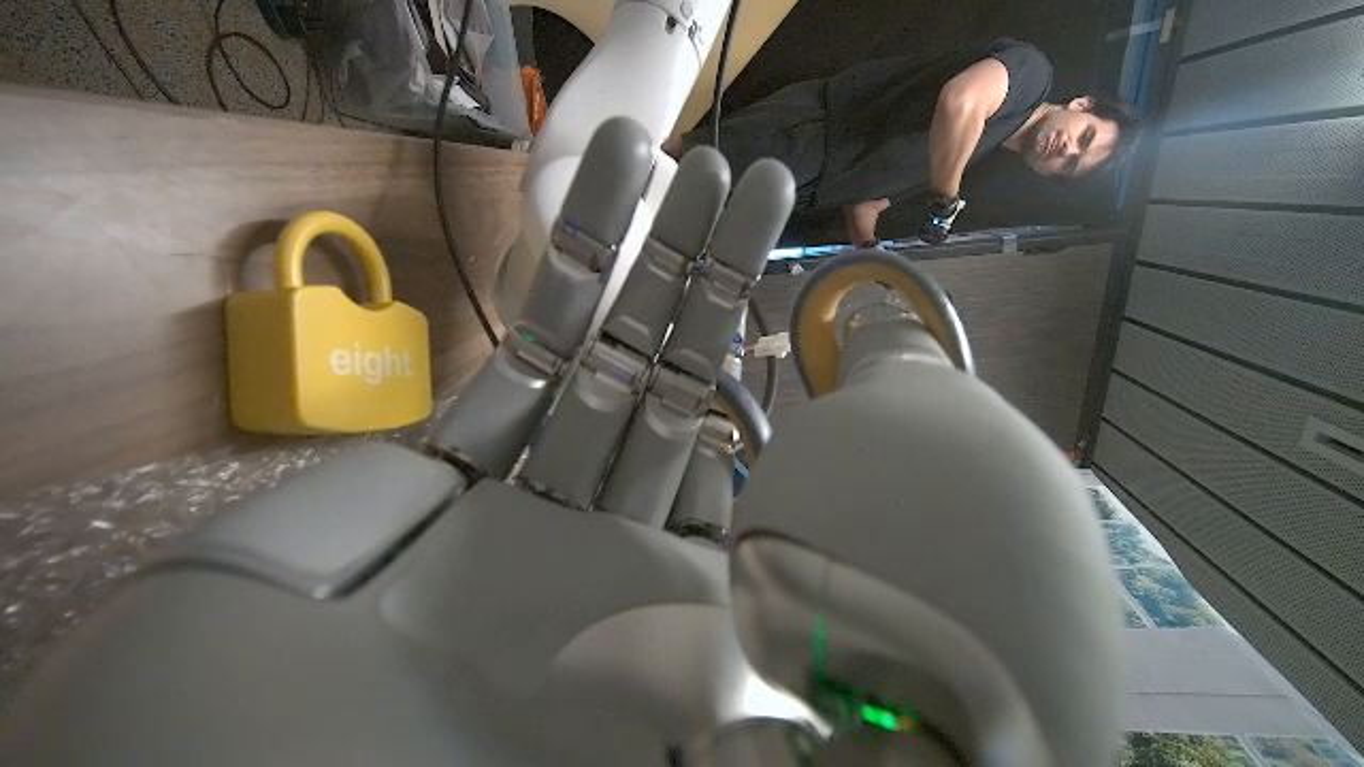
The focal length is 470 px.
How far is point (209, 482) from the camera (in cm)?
15.8
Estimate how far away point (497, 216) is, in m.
0.33
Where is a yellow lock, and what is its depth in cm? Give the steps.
Location: (329, 354)
Opposite edges: (322, 211), (331, 430)
Size in pixels = √((331 − 322)² + (430 − 211)²) = 219 px
Actual size ≈ 7.9 cm
Distance = focal length × actual size ÷ size in pixels = 470 × 7.9 ÷ 219 = 17.0 cm
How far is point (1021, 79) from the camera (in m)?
1.16
